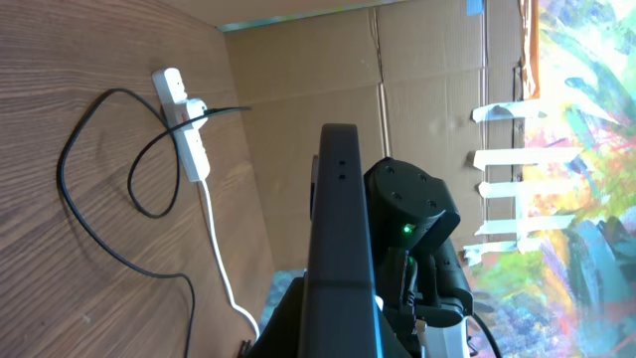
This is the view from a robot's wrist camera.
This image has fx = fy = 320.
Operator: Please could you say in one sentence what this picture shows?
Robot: The picture shows a tilted view past a dark gripper part of a wood-grain surface with a white power strip and a black cable, with black robotic equipment, a cardboard wall and a brightly painted panel nearby.
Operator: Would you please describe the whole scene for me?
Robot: A white power strip lies on a brown wood-grain surface, with a loose black cable looping around it and a white cord running from its end. Behind it is a cardboard wall, beside a colourful painted panel with strips of pale tape along its edge. A dark gripper part fills the middle of the foreground, and black robotic equipment with a small green light is visible just behind it.
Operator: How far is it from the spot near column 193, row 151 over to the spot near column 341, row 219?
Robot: 574mm
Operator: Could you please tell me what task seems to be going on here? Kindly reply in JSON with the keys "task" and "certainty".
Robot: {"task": "possibly handling or plugging in a cable at the white power strip", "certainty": "low"}
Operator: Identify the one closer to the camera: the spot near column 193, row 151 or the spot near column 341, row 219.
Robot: the spot near column 341, row 219
